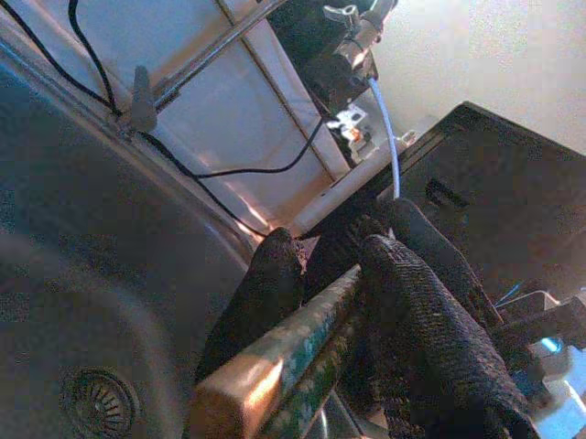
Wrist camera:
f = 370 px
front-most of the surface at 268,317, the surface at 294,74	The surface at 268,317.
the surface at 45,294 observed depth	16.1 inches.
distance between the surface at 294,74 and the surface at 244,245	10.4 inches.
